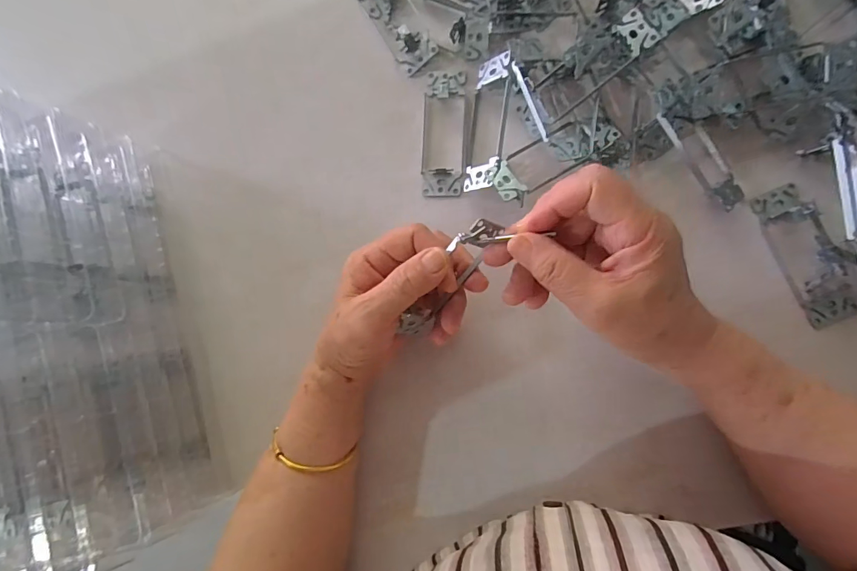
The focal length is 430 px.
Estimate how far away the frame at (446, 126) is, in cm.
36.2
